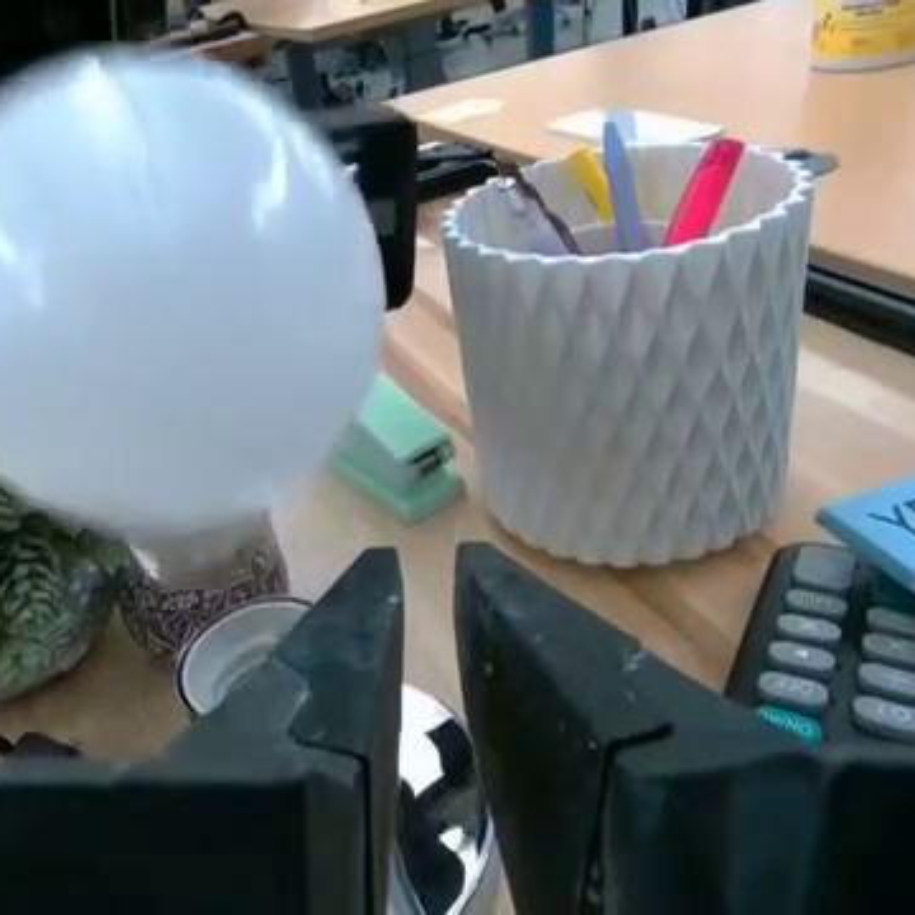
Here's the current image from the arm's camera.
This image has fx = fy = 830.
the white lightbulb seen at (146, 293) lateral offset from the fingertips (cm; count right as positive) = -3.4
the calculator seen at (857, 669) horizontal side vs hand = right
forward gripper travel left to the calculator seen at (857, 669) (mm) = 87
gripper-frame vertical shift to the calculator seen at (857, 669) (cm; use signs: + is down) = 7.3
